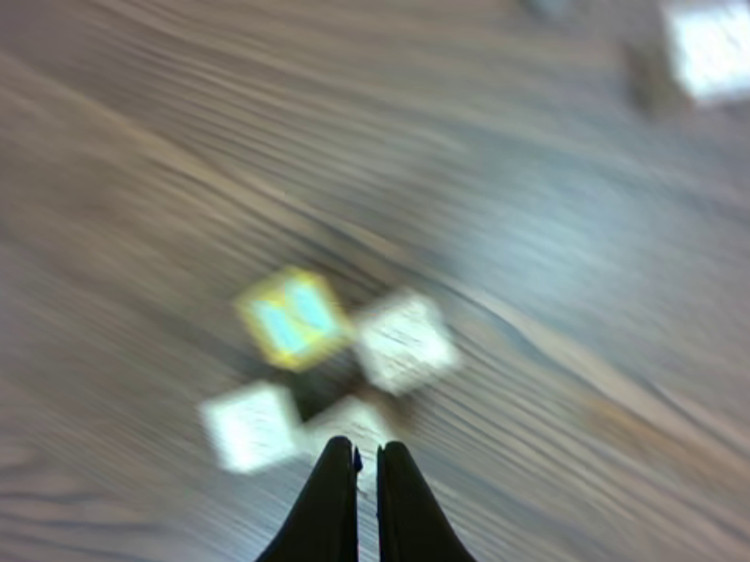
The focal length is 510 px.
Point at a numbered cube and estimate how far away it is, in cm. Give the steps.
Location: (251, 417)
Edges: (240, 390), (268, 467)
Size in the image = √((268 - 240)² + (467 - 390)²) = 82 px
Real size ≈ 3.2 cm
Distance = focal length · real size / size in the image = 510 · 3.2 / 82 = 19.9 cm
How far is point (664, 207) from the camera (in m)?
0.212
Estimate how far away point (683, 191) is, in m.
0.212
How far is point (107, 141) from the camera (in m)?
0.230
